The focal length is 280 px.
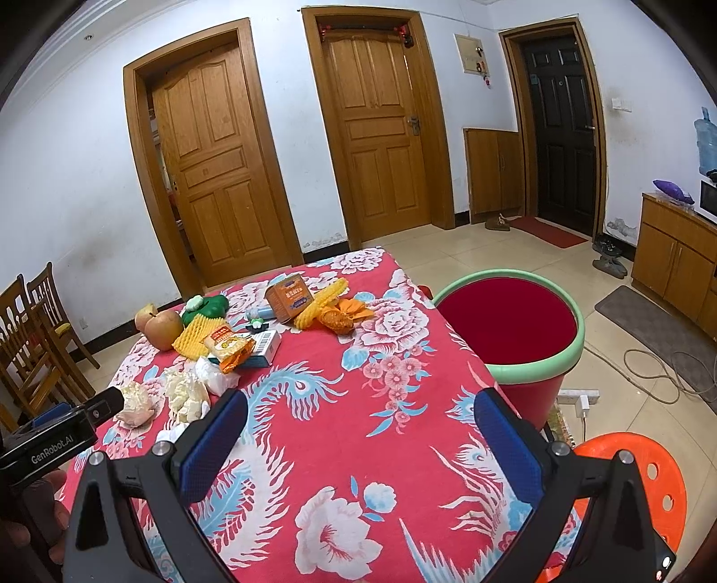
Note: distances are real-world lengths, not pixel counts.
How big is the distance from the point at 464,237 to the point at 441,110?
1083 millimetres

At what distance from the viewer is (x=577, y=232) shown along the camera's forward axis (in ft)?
6.13

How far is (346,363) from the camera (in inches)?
11.49

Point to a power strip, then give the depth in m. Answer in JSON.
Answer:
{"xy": [577, 397], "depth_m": 0.658}

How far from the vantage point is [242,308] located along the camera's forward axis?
1.475ft

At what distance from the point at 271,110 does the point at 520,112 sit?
2.23 m

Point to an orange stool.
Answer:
(646, 483)

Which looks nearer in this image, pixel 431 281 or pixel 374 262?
pixel 374 262

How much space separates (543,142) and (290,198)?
2408 millimetres

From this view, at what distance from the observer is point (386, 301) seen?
0.38 meters

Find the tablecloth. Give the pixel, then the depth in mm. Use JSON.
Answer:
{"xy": [350, 404], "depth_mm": 243}

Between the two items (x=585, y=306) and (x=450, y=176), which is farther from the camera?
(x=450, y=176)

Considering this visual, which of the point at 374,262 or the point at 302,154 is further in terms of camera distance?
the point at 302,154

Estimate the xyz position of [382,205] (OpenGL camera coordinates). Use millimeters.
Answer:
(190, 902, -2210)

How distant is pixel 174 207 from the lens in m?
1.78

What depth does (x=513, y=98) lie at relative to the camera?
5.719ft

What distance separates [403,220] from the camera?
2.34m

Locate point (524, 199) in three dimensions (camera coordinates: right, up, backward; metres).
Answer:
(1.685, 1.145, -2.273)

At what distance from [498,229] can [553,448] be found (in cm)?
244.0

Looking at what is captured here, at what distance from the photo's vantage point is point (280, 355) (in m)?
0.32
